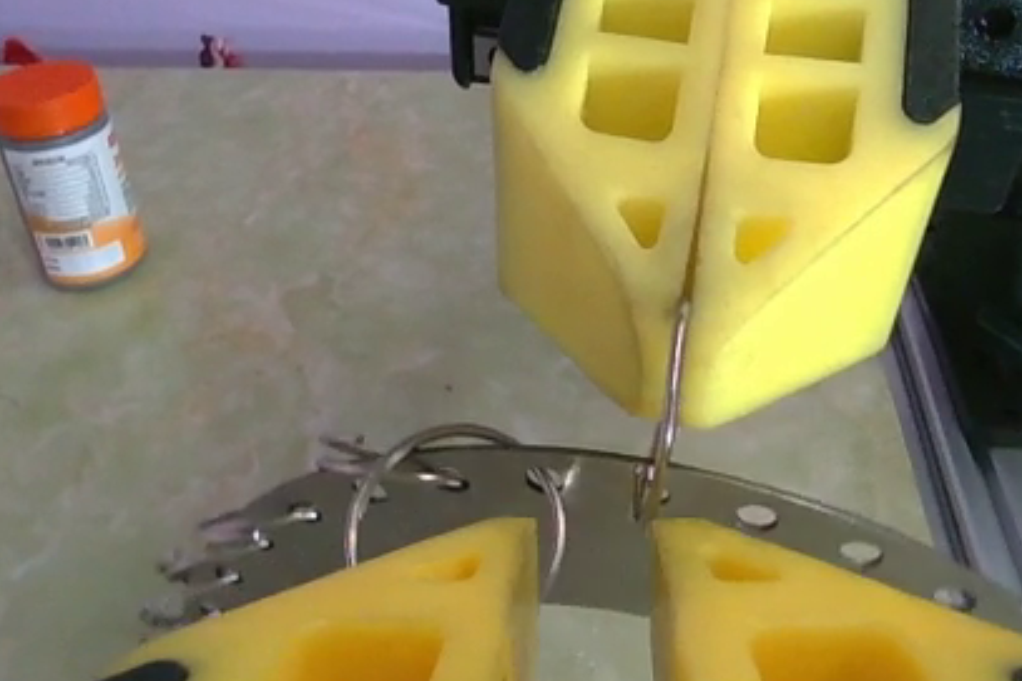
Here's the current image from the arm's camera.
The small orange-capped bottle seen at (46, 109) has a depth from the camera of 46.3 centimeters.
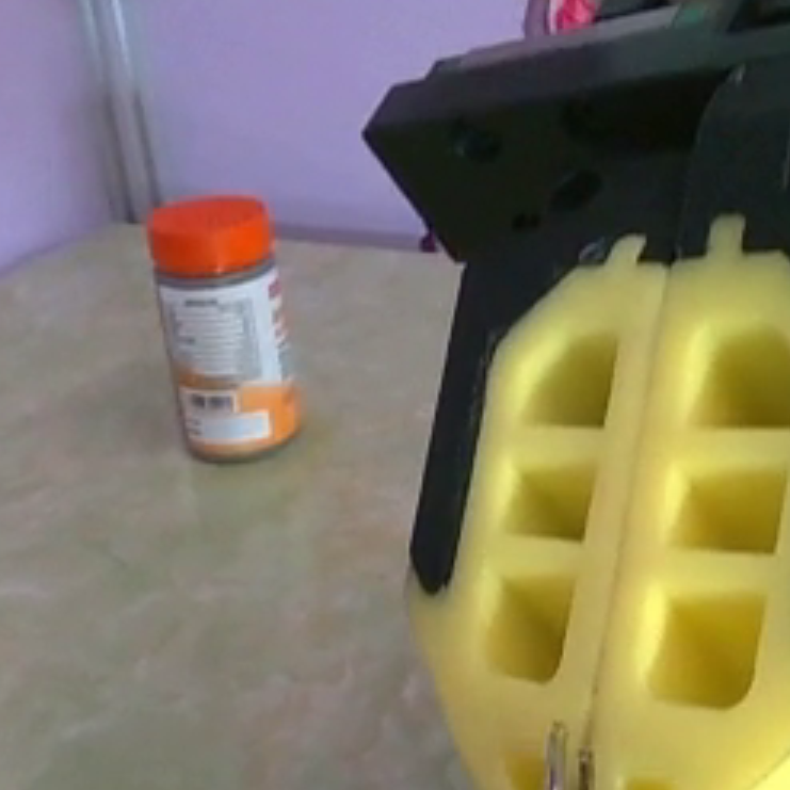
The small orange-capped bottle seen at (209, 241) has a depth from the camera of 51.8 centimeters.
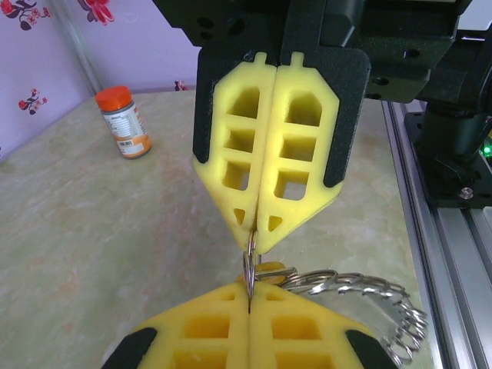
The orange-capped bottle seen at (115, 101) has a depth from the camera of 45.0 centimeters.
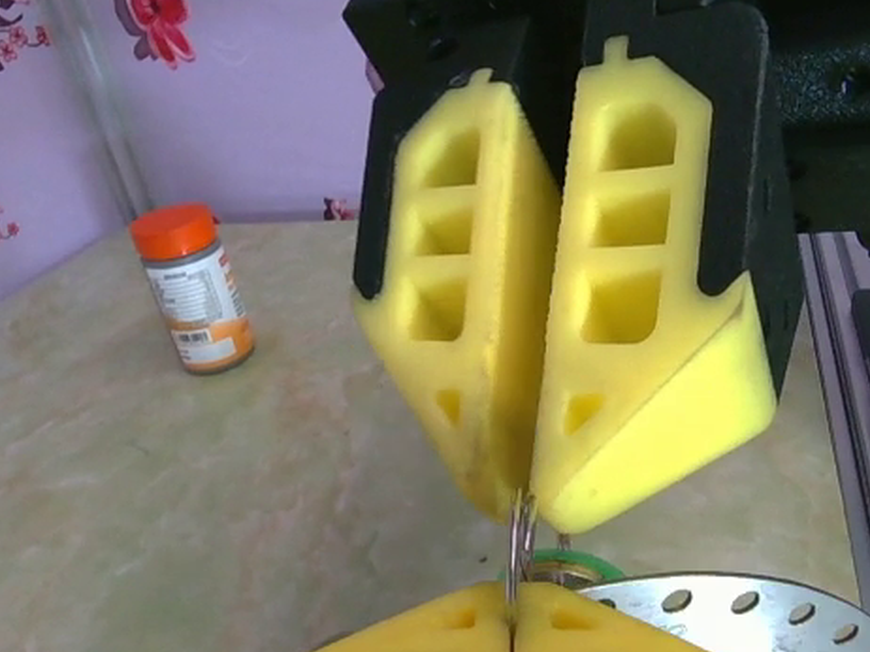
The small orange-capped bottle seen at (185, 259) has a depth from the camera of 47.6 centimeters.
